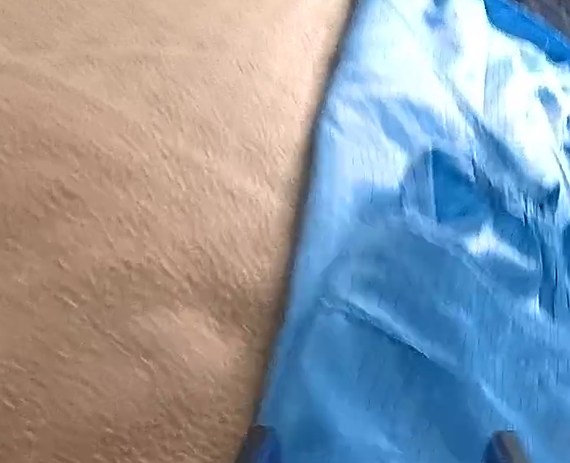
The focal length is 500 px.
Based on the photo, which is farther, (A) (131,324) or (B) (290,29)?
(B) (290,29)

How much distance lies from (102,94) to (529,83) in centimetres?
34.6

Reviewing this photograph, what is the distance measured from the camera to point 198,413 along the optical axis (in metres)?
0.135

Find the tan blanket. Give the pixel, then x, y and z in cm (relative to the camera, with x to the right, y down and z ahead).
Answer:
[12, 206], at (-8.5, -1.1, 13.8)

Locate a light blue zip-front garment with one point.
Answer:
[443, 369]

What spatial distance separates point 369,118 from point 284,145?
5.2 cm

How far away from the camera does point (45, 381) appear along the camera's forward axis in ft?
0.389

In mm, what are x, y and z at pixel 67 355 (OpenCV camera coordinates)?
(-61, 31, 125)

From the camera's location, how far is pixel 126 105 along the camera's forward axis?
0.588 ft

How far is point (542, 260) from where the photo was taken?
0.248 meters

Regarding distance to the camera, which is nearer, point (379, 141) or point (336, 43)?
point (379, 141)

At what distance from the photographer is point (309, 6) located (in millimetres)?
287

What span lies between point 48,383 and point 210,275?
0.208ft

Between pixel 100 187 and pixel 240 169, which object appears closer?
pixel 100 187

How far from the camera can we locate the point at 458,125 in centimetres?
27.4

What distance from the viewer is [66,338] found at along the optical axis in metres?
0.128

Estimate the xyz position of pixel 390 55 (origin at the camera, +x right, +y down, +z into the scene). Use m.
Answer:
(0.058, -0.107, 0.281)

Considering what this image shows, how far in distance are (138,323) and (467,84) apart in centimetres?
26.8

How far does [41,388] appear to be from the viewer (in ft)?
0.384
